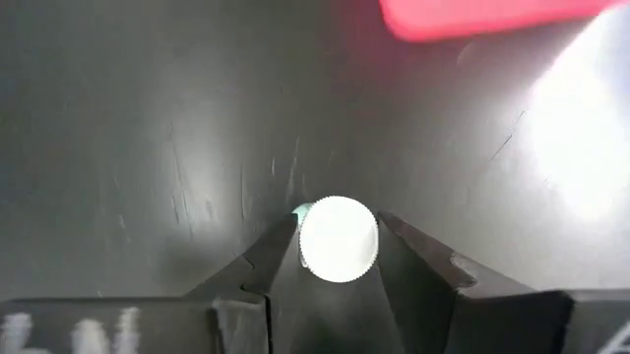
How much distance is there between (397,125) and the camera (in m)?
0.19

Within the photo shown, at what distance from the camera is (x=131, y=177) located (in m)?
0.17

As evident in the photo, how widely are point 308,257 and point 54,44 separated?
0.18 m

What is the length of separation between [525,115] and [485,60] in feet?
0.14

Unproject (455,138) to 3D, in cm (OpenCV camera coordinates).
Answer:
(8.8, -2.3, 19.7)

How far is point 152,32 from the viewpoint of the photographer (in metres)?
0.18

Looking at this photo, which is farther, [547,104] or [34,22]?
[547,104]

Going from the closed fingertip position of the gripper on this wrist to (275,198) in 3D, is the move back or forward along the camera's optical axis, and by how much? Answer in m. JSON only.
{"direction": "forward", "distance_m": 0.068}

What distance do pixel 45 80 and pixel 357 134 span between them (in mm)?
171

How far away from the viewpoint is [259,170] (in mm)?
178

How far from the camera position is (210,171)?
17.4 centimetres

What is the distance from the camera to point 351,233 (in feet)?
0.32

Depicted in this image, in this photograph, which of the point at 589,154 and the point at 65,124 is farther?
the point at 589,154

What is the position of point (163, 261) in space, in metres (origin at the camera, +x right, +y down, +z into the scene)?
(-0.077, 0.044, 0.166)

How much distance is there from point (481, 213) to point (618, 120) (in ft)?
0.40

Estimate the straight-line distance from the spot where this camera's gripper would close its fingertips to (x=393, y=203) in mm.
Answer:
86

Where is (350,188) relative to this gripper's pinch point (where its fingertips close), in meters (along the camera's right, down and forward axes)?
(0.011, -0.011, 0.075)

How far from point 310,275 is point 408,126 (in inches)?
4.12

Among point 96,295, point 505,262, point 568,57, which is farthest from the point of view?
point 568,57

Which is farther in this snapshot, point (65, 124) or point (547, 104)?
point (547, 104)

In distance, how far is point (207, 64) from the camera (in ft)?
0.60

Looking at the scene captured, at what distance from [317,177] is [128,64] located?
0.398ft

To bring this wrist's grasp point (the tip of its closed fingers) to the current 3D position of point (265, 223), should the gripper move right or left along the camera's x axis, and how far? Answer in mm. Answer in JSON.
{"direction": "left", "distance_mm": 36}

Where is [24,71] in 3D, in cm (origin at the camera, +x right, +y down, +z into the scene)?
(-15.2, -5.5, 16.7)

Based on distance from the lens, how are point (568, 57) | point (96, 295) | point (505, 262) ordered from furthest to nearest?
point (568, 57), point (505, 262), point (96, 295)

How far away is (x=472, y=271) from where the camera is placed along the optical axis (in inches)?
2.59

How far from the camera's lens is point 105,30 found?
176mm
